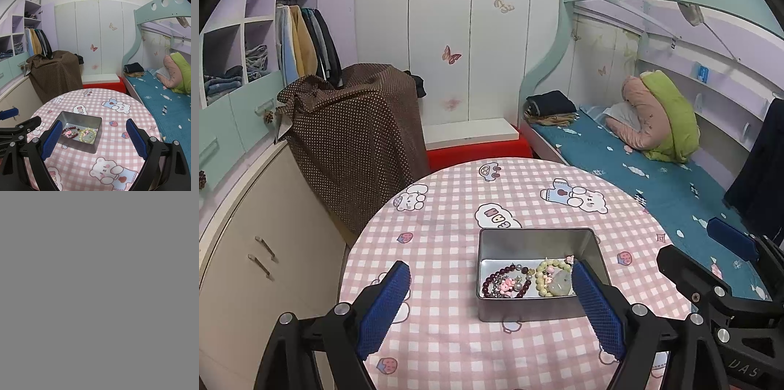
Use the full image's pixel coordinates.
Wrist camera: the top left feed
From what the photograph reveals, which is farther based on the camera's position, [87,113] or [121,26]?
[121,26]

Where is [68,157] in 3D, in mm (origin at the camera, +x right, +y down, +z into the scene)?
(-81, 186, 220)

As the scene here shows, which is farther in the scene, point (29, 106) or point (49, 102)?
point (29, 106)

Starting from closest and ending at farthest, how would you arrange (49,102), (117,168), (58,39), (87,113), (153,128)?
(117,168) → (153,128) → (87,113) → (49,102) → (58,39)

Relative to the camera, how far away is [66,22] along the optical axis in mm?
1121

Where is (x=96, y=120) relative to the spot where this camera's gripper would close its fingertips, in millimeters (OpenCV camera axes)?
(5, 40, 152)

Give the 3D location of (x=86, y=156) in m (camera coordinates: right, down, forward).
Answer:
(-0.027, 0.180, 0.225)

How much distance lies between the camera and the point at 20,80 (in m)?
0.750

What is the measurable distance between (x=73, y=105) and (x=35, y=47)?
43.21 inches

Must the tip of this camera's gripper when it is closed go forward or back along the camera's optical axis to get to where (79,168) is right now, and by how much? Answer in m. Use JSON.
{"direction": "forward", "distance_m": 0.061}

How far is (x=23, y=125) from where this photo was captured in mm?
93

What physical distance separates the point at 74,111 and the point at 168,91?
4.154 feet

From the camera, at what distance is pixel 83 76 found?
1.632 meters

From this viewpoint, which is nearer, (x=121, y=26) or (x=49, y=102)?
(x=49, y=102)

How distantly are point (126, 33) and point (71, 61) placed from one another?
3.541 feet

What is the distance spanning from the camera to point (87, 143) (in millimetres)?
196

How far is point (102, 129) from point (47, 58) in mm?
1288

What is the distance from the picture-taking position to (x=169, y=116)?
0.632 metres

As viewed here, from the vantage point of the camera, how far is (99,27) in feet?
3.952

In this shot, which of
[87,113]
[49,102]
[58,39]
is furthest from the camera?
[58,39]

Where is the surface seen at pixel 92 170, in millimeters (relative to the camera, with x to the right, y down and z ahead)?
(-5, 204, 184)

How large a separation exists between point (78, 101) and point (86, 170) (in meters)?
0.336

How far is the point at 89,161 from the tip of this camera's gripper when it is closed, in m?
0.170

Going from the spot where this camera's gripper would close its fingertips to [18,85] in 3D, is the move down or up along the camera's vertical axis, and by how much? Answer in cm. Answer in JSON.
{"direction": "up", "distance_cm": 15.4}

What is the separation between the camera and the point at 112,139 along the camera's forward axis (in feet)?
0.887

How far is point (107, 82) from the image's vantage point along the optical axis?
4.698 feet

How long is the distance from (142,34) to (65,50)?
142.4 centimetres
